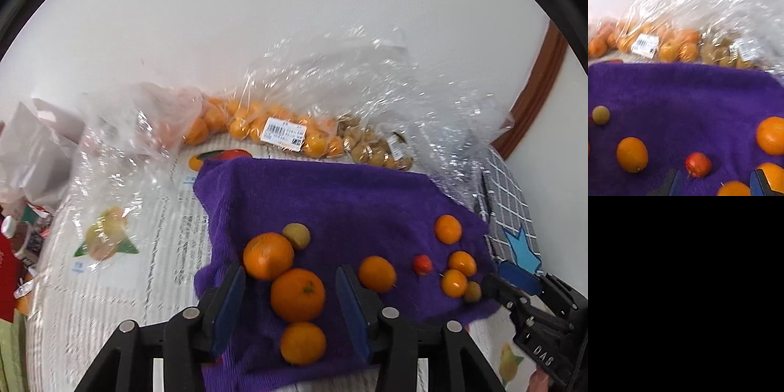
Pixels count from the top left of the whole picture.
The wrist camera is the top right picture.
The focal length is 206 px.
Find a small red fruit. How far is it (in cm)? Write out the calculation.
Pixel: (698, 164)
Endpoints: (692, 153), (704, 176)
Apparent size = √((704 − 692)² + (176 − 153)²) = 26 px
Real size ≈ 2.4 cm
Depth = focal length × real size ÷ apparent size = 206 × 2.4 ÷ 26 = 19.0 cm
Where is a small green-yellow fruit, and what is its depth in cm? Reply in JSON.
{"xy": [601, 115], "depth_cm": 22.6}
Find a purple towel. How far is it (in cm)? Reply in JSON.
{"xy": [678, 91], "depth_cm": 26.9}
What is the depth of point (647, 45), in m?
0.323
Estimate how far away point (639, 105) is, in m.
0.257
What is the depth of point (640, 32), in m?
0.334
